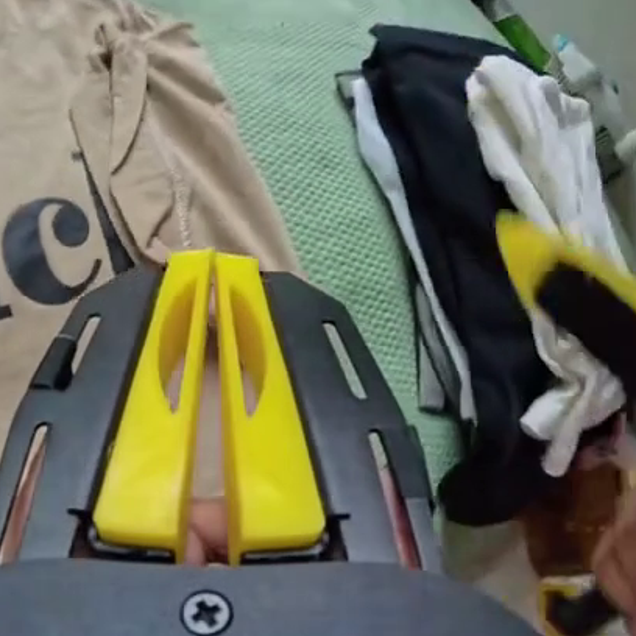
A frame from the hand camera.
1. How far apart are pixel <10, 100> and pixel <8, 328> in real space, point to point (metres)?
0.168
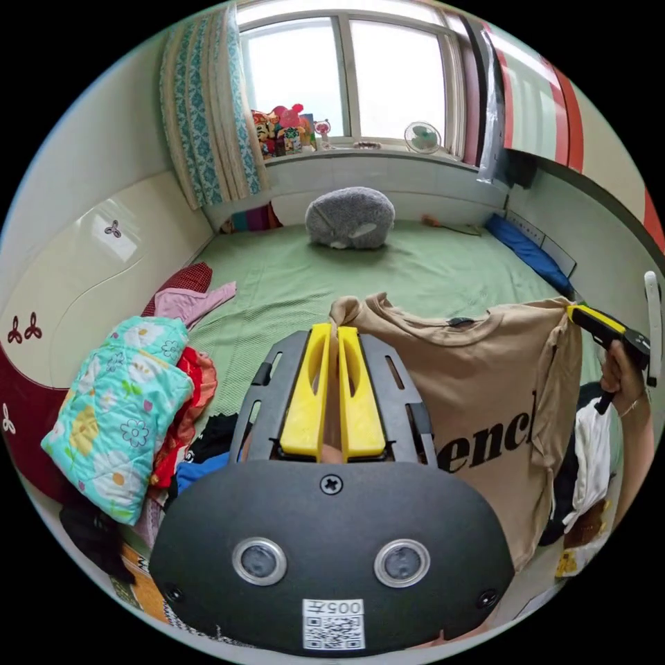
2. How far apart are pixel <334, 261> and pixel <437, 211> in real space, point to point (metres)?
0.859
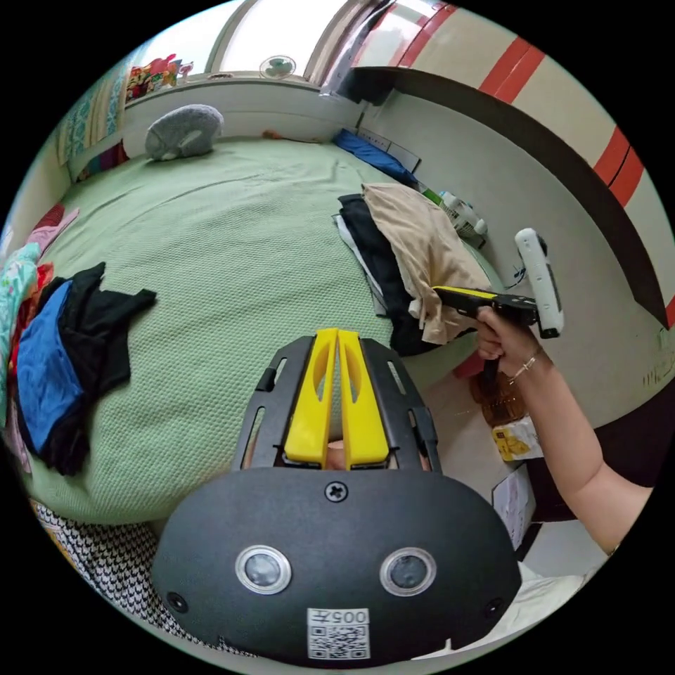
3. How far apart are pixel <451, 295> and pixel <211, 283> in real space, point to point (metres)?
0.374
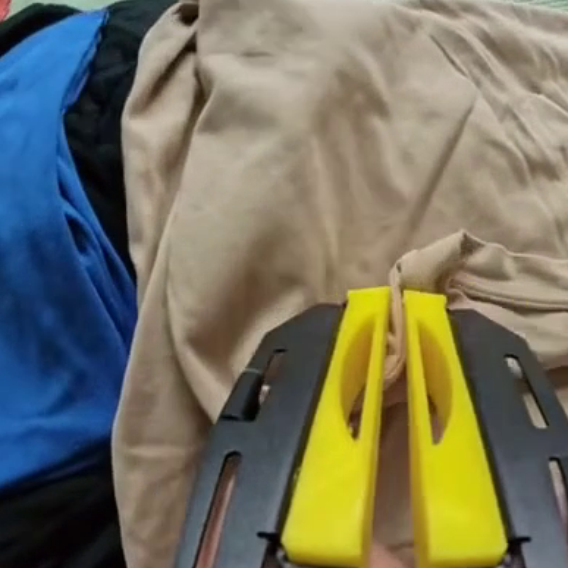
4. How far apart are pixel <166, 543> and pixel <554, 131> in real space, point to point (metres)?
0.275
